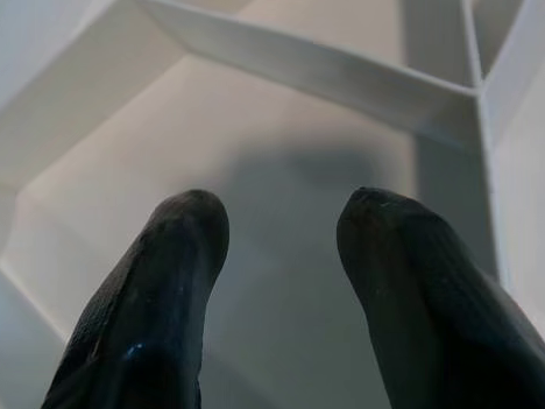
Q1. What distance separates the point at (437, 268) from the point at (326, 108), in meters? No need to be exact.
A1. 0.11 meters

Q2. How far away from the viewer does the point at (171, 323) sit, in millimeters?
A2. 63 millimeters

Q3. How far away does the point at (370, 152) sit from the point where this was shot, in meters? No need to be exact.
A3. 0.15 meters

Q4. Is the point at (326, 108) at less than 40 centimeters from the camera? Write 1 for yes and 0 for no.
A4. 1

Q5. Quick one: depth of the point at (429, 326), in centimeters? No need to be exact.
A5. 7 centimeters

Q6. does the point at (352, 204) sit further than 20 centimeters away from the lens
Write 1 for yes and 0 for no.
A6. 0

